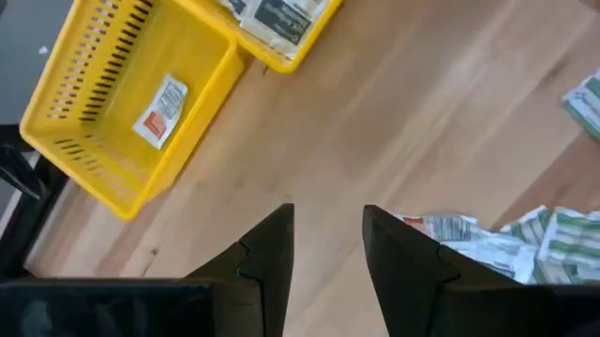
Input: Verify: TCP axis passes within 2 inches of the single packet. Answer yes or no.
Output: No.
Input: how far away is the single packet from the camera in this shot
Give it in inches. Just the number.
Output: 10.2
